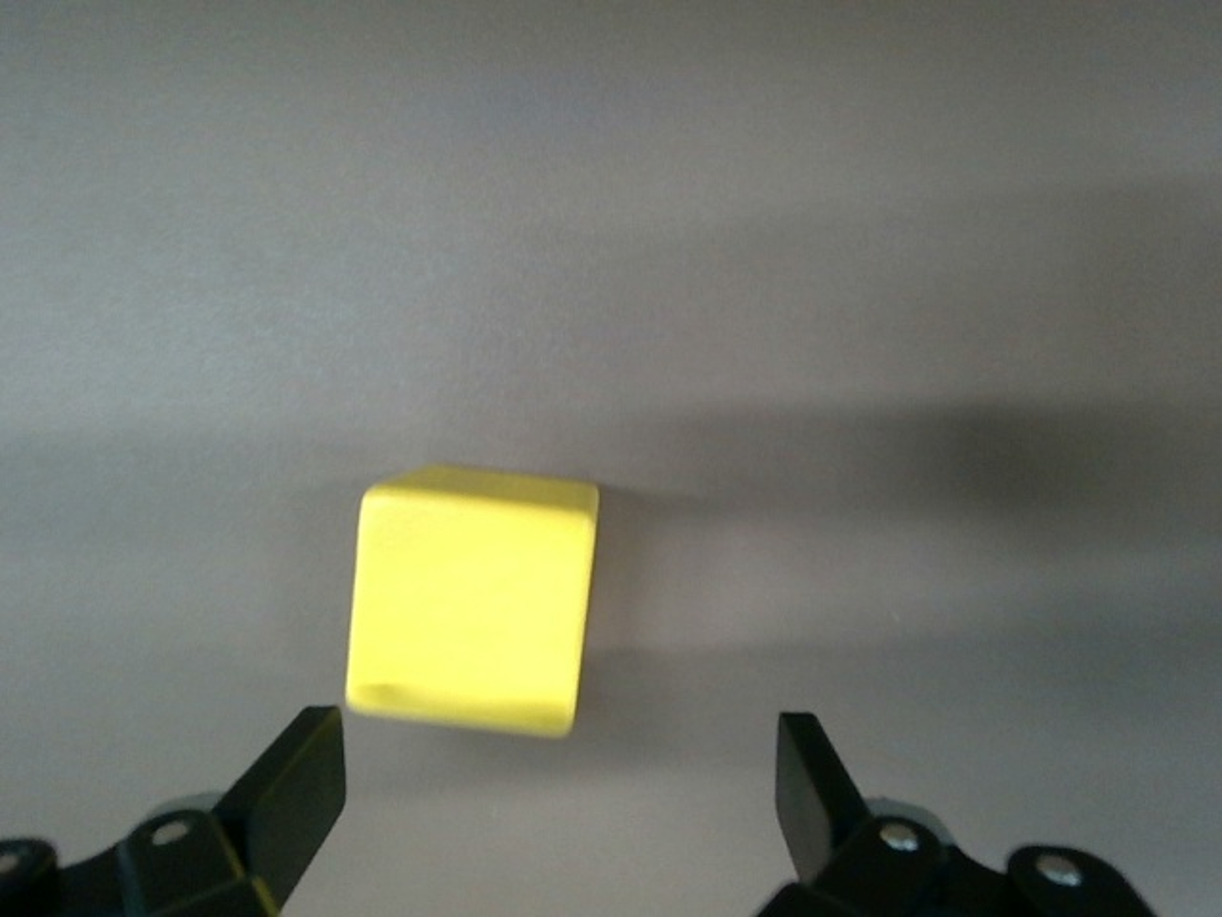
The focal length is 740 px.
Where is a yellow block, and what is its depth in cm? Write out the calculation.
Location: (472, 558)
Edges: (356, 584), (585, 610)
Size in pixels = √((585 − 356)² + (610 − 584)²) = 230 px
Real size ≈ 4.9 cm
Depth = focal length × real size ÷ size in pixels = 740 × 4.9 ÷ 230 = 15.8 cm
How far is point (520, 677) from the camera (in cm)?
16.3
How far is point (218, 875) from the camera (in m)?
0.097
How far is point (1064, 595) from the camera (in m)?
0.209
